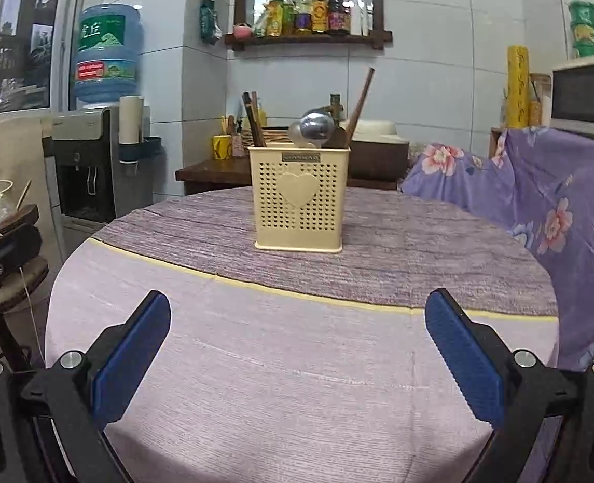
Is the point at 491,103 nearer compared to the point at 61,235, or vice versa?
the point at 61,235

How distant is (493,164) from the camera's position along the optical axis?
0.919 meters

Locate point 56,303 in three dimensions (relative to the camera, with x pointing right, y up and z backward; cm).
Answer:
(-29.9, -8.8, -31.2)

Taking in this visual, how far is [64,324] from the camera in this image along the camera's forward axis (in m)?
0.279

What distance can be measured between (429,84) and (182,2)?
3.685 ft

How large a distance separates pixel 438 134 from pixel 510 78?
0.445 m

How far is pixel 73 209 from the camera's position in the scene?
3.494 feet

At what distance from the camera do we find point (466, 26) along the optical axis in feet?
3.510

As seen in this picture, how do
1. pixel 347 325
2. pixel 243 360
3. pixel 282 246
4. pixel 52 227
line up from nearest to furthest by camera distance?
pixel 243 360 → pixel 347 325 → pixel 282 246 → pixel 52 227

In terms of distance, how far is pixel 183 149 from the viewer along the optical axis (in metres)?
1.165

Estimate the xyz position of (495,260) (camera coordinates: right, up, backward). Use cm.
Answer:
(30.5, -3.9, -42.4)

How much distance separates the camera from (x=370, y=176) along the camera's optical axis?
981 mm

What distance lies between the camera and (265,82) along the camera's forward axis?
137.5 cm

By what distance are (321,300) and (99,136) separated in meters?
0.968

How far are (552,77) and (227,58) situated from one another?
4.793 ft

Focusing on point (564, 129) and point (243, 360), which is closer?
point (243, 360)

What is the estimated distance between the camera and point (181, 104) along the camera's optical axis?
1090mm

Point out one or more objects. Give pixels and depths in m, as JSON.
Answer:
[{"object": "cream perforated utensil holder", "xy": [301, 198], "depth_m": 0.454}, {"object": "round table", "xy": [297, 364], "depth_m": 0.267}]
